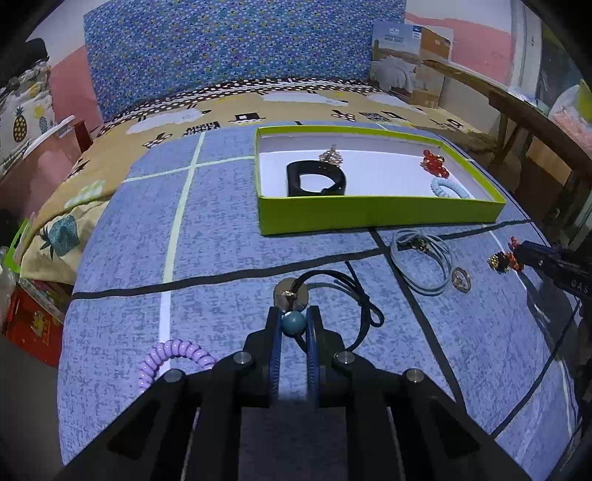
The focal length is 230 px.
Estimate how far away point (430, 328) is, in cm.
12.0
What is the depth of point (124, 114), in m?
0.790
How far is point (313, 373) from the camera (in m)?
0.075
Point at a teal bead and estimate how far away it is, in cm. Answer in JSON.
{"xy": [292, 321], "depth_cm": 11.3}
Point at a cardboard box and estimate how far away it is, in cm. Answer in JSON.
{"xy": [406, 77], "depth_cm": 85.6}
